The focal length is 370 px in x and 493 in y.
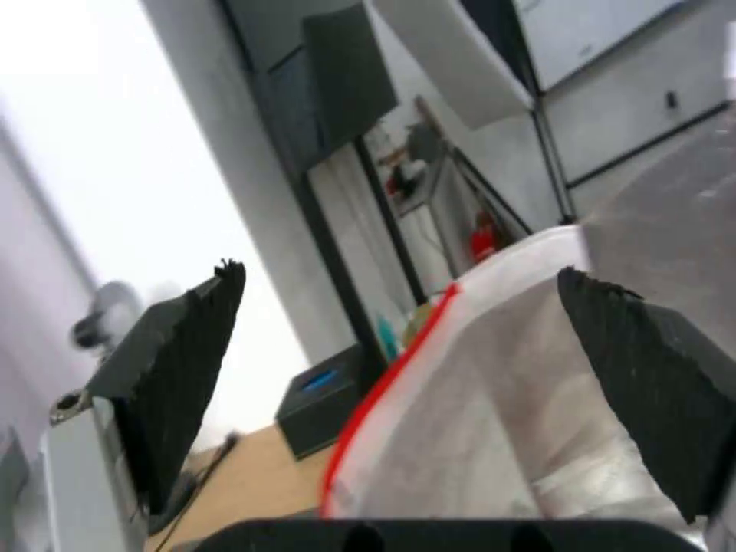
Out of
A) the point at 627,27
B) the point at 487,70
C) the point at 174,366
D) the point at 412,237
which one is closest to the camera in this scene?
the point at 174,366

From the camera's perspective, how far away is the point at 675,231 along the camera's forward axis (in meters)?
0.250

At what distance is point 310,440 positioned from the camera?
32.38 inches

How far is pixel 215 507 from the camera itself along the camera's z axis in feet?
2.894

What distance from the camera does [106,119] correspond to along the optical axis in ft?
2.773

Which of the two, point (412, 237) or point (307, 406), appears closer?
point (307, 406)

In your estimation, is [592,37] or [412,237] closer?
[412,237]

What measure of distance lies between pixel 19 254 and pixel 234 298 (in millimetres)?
1288

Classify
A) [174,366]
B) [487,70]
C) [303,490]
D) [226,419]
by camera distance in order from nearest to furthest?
[174,366] < [303,490] < [226,419] < [487,70]

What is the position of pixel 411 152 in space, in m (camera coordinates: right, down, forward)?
(0.277, -0.649, 2.553)

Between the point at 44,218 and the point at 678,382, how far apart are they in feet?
4.250

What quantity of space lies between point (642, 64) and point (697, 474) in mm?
3286

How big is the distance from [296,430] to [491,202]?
2217 millimetres

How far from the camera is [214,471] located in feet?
3.342

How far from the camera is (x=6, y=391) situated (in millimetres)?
1102

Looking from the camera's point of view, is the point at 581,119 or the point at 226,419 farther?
the point at 581,119

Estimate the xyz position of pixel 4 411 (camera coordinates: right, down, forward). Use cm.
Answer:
(-110.0, 29.9, 110.3)

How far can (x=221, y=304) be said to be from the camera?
112mm

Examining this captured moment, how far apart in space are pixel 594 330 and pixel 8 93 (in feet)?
4.165

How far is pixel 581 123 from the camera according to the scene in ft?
9.028

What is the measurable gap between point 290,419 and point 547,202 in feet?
8.864

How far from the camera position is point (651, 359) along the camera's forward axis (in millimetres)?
83

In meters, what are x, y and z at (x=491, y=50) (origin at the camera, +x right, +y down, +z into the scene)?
(0.431, -0.615, 1.328)
